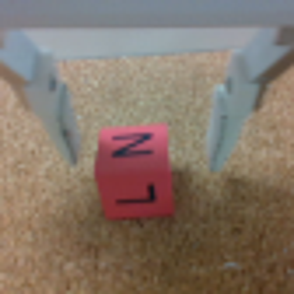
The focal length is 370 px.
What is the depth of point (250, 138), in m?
0.226
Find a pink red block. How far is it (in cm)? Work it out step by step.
Pixel: (134, 169)
Endpoints: (130, 126), (136, 214)
Span in pixels = sqrt((136 - 130)^2 + (214 - 126)^2) = 88 px
True span: about 4.3 cm
Distance = focal length * true span / span in pixels = 370 * 4.3 / 88 = 18.1 cm
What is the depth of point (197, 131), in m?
0.235
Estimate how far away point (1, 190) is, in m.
0.210
